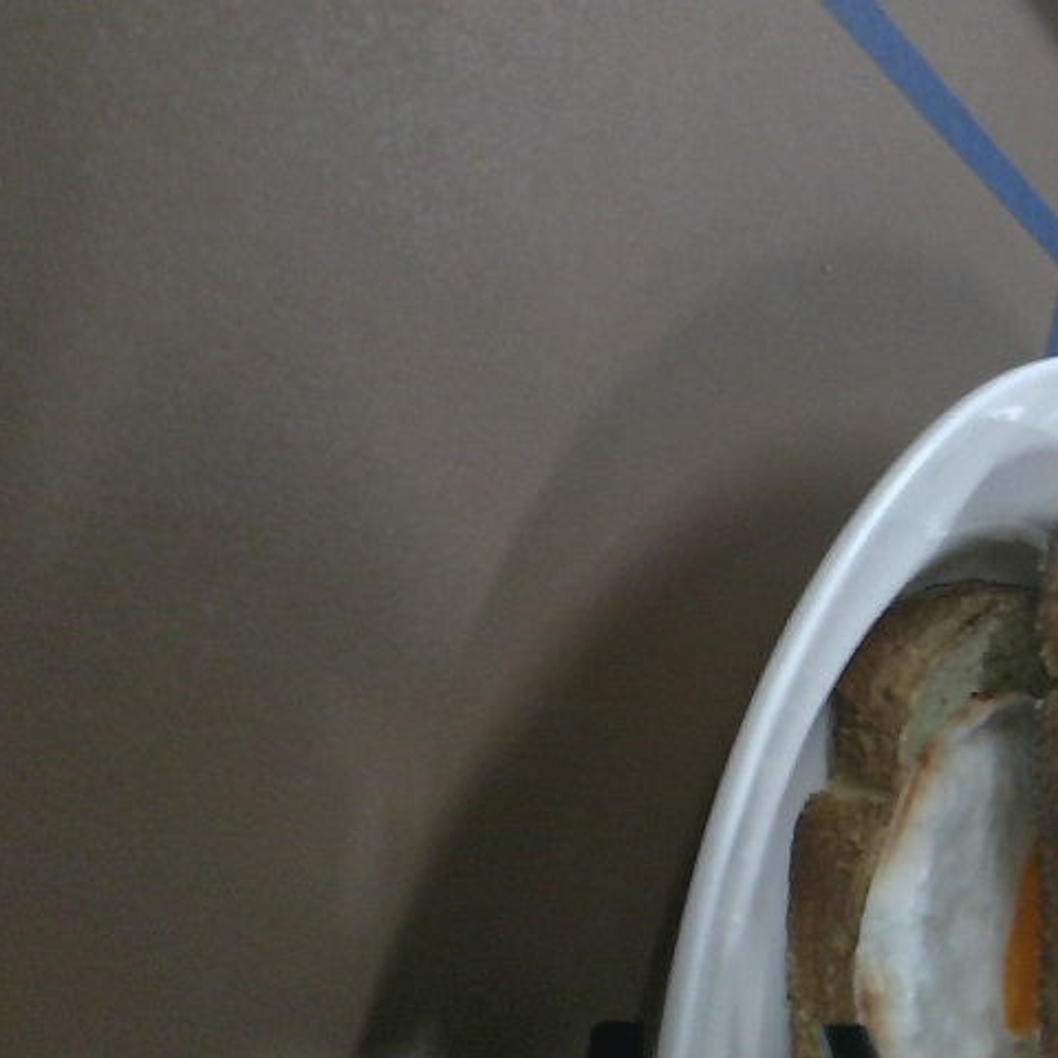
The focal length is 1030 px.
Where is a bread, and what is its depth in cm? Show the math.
Pixel: (948, 644)
Opposite edges: (789, 951), (998, 585)
Span in the image = √((998 - 789)² + (951 - 585)²) = 421 px
True span ≈ 7.5 cm
Depth = focal length × true span / span in the image = 1030 × 7.5 / 421 = 18.3 cm
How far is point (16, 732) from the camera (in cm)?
9.9
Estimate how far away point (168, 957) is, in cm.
11.1
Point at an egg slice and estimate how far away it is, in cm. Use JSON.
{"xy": [948, 946], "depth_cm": 17.2}
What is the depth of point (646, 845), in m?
0.162
